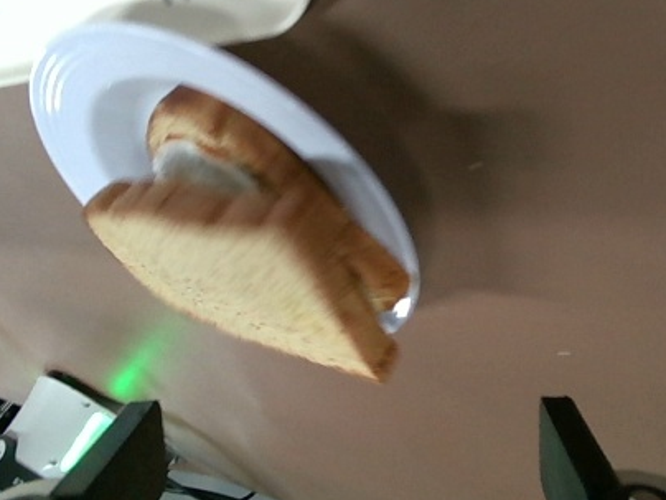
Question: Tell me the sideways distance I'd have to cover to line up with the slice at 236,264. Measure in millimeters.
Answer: left by 53mm

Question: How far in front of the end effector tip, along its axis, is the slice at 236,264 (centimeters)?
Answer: roughly 9.9cm

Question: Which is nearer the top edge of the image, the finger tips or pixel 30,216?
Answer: pixel 30,216

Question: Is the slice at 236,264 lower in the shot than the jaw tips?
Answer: no

